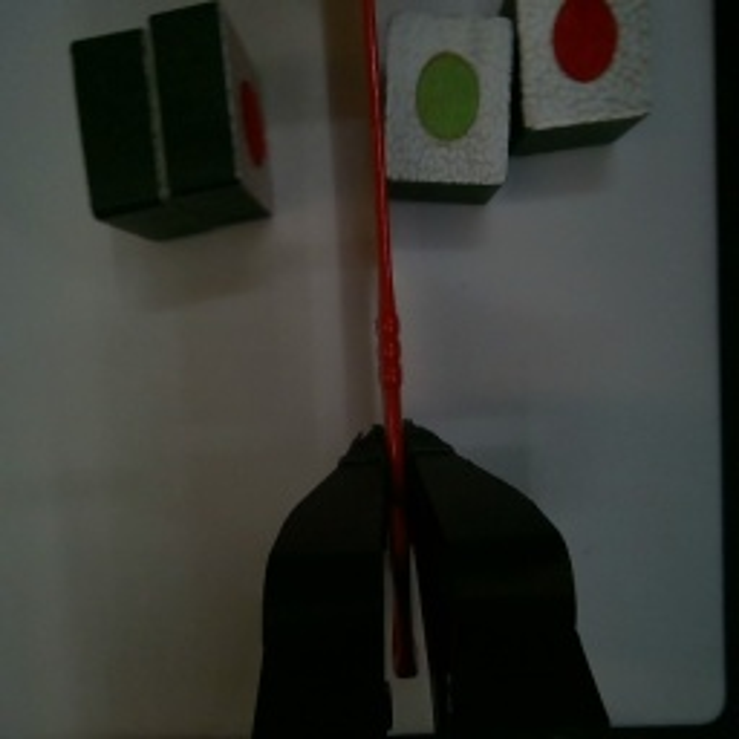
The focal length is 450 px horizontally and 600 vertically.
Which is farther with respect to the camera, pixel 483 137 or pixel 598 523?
pixel 598 523

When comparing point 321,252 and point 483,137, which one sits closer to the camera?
point 483,137

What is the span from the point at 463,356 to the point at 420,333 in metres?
0.016

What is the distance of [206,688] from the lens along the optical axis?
0.165 metres

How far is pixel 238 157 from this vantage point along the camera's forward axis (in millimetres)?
117

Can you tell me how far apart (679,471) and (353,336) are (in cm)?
11.7

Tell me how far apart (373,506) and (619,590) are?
117 millimetres

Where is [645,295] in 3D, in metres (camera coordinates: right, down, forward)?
(0.092, -0.019, 0.152)

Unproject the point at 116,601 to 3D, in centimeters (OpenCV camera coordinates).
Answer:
(-9.5, 6.4, 16.6)

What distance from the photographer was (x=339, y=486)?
92 mm

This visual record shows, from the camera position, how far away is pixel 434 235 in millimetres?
155

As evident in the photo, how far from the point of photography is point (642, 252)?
5.94 inches

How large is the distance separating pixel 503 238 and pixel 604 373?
0.161ft

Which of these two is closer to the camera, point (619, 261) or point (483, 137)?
point (483, 137)

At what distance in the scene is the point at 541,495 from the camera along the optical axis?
15.6 centimetres

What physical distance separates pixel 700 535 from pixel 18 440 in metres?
0.246

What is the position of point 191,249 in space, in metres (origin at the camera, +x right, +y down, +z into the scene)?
(-0.064, -0.032, 0.159)

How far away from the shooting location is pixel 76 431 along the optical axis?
16.4cm

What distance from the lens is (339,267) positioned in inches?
6.15

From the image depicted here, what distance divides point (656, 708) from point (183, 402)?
186mm

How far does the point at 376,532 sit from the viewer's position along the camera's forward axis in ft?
0.258
